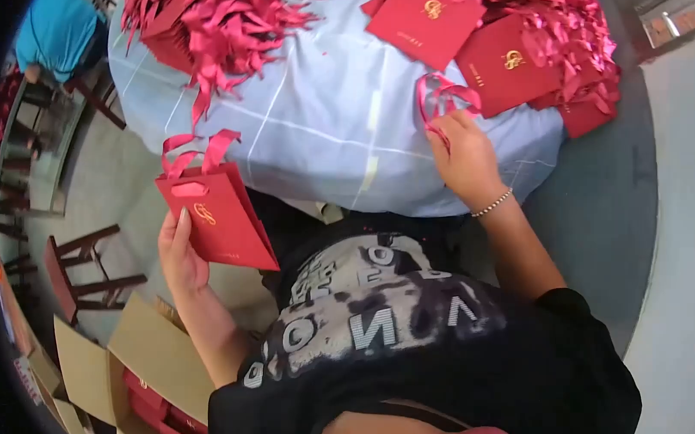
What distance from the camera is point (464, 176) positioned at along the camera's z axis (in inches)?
11.17

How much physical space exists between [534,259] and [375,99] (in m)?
0.296

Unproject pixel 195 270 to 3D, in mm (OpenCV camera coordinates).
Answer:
(-204, 72, 306)

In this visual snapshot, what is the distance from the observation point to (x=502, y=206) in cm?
27.3

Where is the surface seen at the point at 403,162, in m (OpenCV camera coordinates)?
(0.075, -0.073, 0.345)

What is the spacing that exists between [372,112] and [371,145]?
0.152 ft

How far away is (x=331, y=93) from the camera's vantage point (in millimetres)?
325

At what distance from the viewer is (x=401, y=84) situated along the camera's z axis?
0.335 meters

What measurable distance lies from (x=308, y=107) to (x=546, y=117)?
0.419m

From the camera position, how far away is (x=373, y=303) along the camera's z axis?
0.192 m

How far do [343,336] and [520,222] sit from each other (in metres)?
0.253

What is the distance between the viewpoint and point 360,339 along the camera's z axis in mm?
171

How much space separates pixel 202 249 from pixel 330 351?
0.800 feet

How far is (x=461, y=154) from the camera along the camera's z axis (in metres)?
0.280

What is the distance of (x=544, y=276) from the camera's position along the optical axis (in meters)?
0.251

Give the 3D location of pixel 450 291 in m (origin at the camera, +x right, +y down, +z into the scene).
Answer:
(0.076, 0.057, 0.184)

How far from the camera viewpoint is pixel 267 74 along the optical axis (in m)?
0.323
